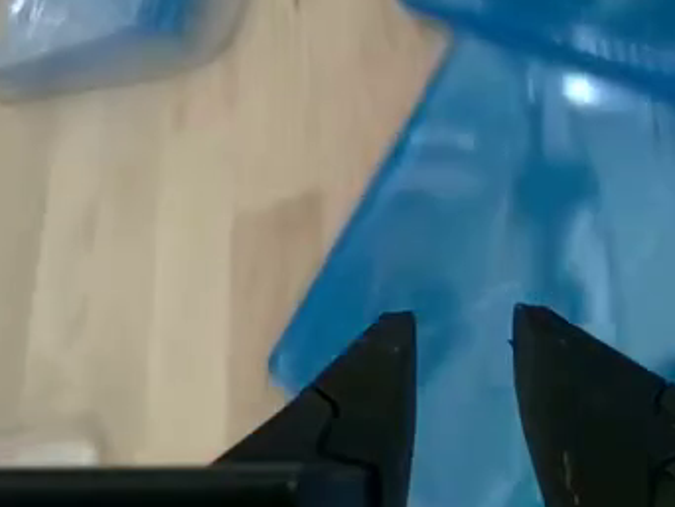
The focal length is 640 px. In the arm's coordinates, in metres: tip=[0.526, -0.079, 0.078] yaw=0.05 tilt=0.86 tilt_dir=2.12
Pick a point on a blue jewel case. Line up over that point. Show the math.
Blue jewel case: pixel (593, 245)
Going straight down, the gripper lands at: (574, 371)
Error right in the picture: about 0.010 m
Error up in the picture: about 0.034 m
Picture right, in the arm's axes = (cos(yaw), sin(yaw)) = (cos(0.05), sin(0.05)) = (0.999, 0.050)
Picture up, in the arm's axes = (-sin(yaw), cos(yaw)) = (-0.050, 0.999)
Move = error right * picture right + error up * picture up = 0.010 * (0.999, 0.050) + 0.034 * (-0.050, 0.999) = (0.008, 0.034) m
Target = tip + move = (0.526, -0.079) + (0.008, 0.034) = (0.534, -0.045) m
Length of the move = sqrt(0.008^2 + 0.034^2) = 0.035 m
Lined up already (within 0.02 m)? 0.035 >= 0.02, so no
